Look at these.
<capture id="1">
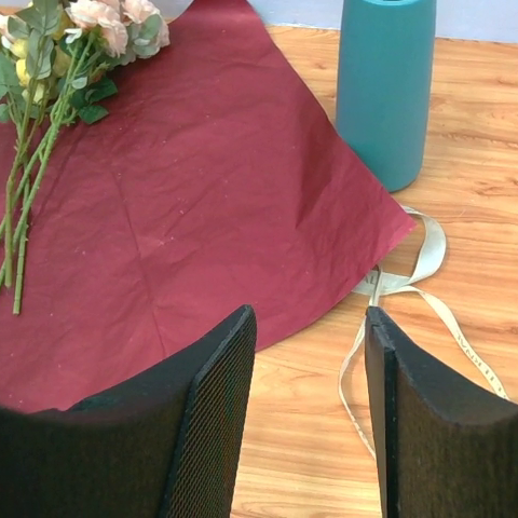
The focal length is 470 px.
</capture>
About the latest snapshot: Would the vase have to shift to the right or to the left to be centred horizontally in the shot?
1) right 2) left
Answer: 2
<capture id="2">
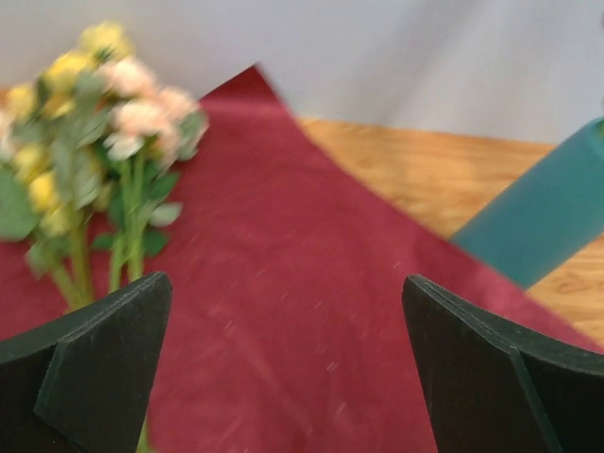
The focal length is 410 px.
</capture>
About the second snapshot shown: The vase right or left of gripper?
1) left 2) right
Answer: 2
